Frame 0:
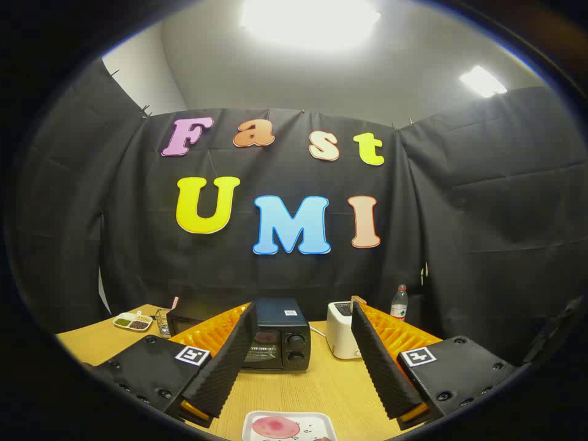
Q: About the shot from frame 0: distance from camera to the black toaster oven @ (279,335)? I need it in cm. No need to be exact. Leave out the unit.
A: 36
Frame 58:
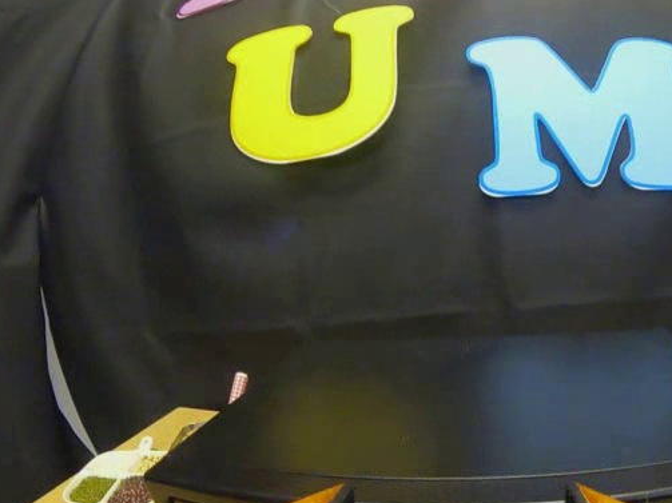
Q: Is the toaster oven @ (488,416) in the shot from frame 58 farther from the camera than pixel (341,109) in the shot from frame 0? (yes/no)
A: no
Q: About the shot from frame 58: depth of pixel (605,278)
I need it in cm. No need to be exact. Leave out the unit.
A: 50
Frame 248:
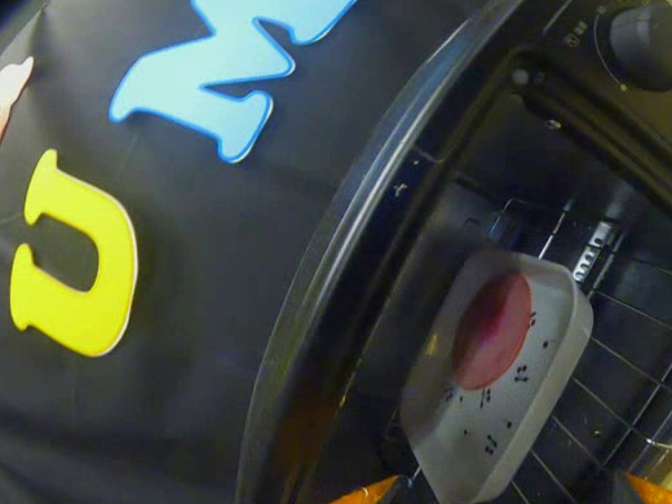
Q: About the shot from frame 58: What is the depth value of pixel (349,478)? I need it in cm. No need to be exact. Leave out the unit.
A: 15
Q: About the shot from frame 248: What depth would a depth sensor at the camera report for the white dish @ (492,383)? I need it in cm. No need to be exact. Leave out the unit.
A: 18
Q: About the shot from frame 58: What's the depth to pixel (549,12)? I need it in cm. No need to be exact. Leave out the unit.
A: 53
